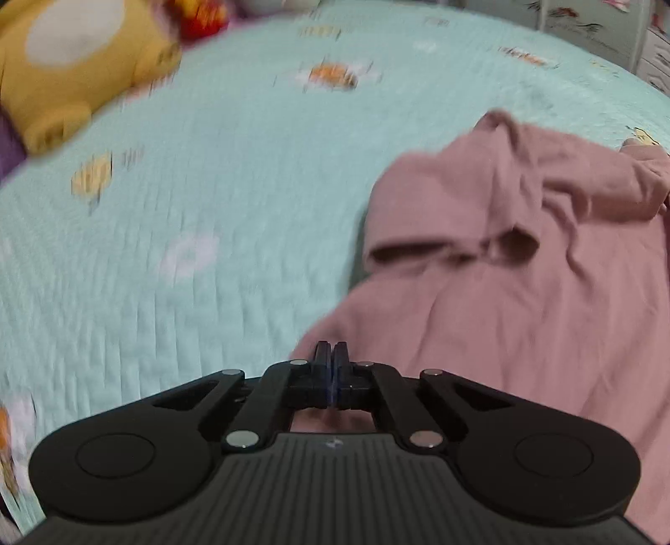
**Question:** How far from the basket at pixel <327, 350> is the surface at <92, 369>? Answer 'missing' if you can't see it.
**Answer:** missing

**Question:** Give a pixel on the pink shirt, and its distance along the optical axis in cm. Answer 'missing' if you can't see it.
**Answer:** <524, 302>, 16.3 cm

**Question:** Tell me if the mint quilted bedspread at pixel <210, 231> is nearer to the camera than 8.9 cm. (Y/N)
Answer 'missing' if you can't see it.
**Answer:** N

